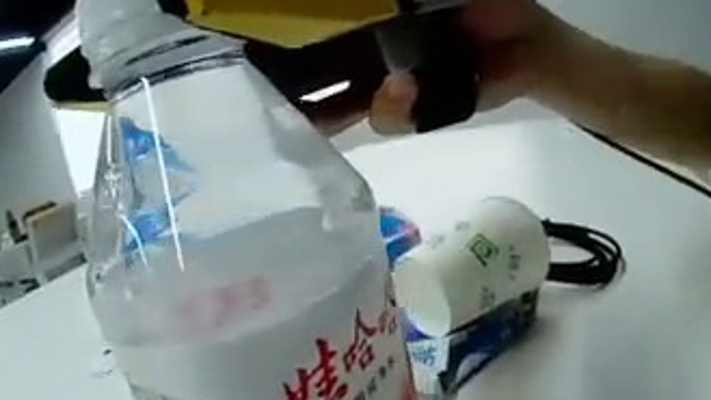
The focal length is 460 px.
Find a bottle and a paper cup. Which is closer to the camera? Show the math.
Bottle: at (238, 269), depth ≈ 6.8 cm
Paper cup: at (489, 260), depth ≈ 25.6 cm
Depths: 6.8 < 25.6
Answer: bottle
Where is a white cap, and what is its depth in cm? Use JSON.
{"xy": [124, 22], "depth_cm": 6.8}
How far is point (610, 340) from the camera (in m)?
0.238
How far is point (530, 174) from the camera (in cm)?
70.9
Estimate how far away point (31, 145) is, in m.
4.396
